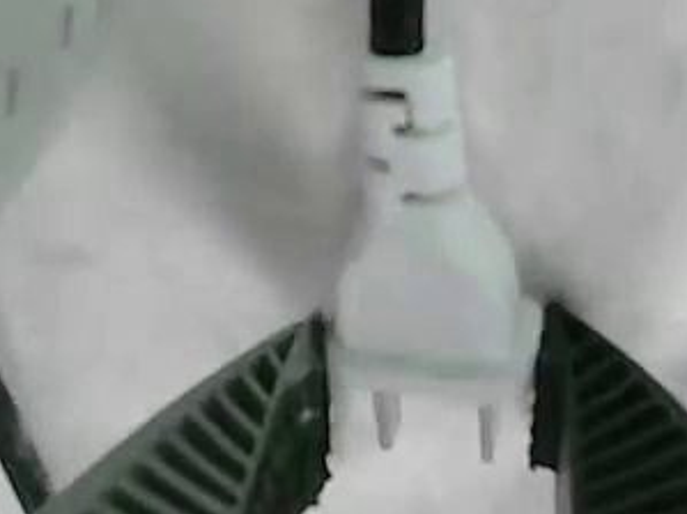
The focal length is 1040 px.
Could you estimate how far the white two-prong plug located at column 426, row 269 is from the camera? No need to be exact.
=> 11 cm
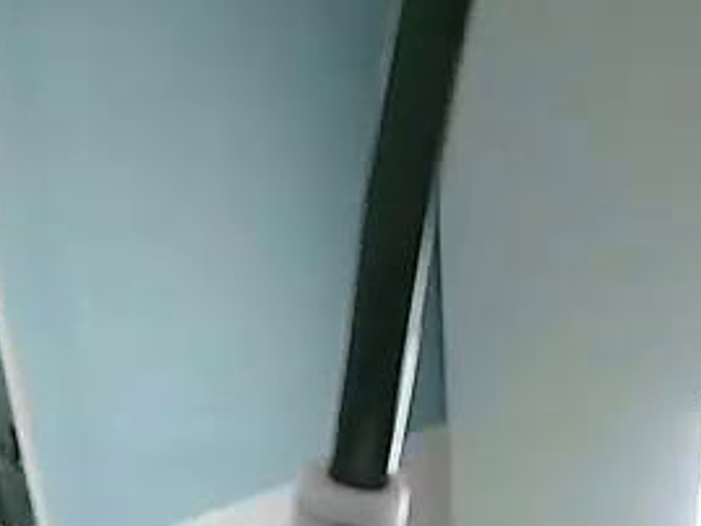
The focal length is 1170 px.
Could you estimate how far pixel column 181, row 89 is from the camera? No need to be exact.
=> 137 cm
